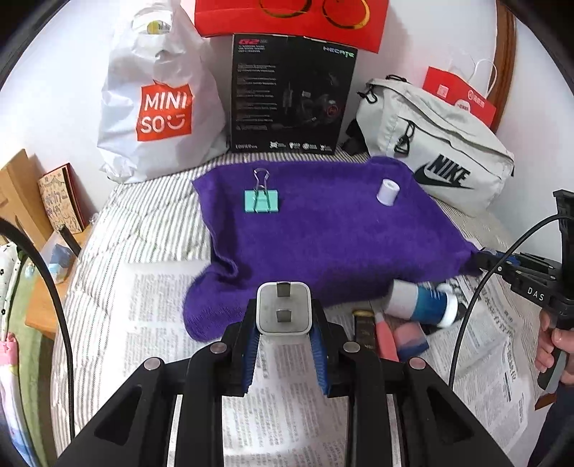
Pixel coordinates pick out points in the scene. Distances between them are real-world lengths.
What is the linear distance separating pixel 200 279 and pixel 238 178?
0.565ft

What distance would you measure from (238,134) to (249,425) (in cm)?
41.9

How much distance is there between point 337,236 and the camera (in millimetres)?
261

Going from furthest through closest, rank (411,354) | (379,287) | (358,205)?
1. (358,205)
2. (379,287)
3. (411,354)

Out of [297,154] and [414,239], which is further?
[297,154]

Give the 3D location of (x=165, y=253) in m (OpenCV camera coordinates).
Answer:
(-0.138, 0.004, 0.233)

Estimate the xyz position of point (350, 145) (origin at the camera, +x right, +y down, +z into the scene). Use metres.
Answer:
(0.149, -0.232, 0.436)

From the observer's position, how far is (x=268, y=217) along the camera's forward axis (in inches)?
10.71

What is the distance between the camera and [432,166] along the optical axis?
0.32 metres

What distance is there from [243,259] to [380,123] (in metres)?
0.36

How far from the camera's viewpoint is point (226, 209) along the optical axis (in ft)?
0.84

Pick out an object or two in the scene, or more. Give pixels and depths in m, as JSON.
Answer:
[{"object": "pink-and-blue eraser", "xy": [409, 336], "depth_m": 0.171}, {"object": "big purple towel", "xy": [323, 230], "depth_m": 0.267}, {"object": "pink tube", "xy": [386, 336], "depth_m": 0.178}, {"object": "white Miniso bag", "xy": [154, 100], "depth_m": 0.214}, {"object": "white charger plug", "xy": [283, 308], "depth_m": 0.099}, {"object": "teal binder clip", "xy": [261, 199], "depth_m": 0.271}]

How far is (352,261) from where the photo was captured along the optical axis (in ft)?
0.79

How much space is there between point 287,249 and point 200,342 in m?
0.13

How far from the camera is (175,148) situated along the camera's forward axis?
0.928ft

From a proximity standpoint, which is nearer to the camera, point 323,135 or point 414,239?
point 414,239

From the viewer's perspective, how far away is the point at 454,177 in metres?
0.31

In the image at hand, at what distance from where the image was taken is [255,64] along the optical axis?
0.845ft
